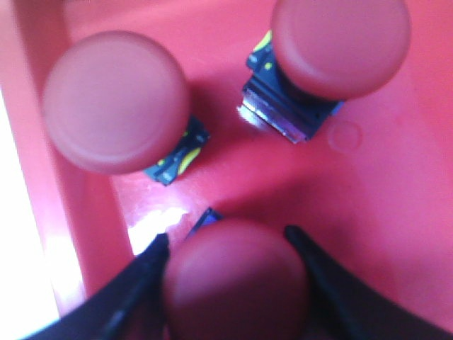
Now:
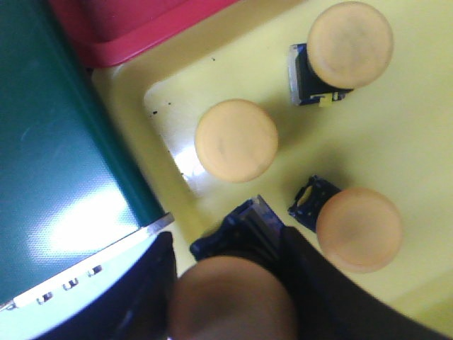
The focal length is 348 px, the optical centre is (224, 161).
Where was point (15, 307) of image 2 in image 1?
out of view
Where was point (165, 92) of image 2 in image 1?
out of view
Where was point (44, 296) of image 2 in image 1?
out of view
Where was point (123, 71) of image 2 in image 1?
out of view
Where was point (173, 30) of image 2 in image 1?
out of view
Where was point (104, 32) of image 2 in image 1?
out of view
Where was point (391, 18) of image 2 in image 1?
out of view
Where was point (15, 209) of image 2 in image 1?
out of view
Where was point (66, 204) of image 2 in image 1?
out of view
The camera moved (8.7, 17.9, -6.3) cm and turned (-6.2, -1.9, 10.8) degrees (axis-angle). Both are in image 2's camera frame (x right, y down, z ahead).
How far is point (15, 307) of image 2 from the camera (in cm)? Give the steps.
In image 1: out of view, so can't triangulate
Depth by eye ≈ 16.9 cm
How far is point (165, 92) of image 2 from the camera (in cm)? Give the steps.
In image 1: out of view, so can't triangulate
Depth by eye ≈ 23.2 cm
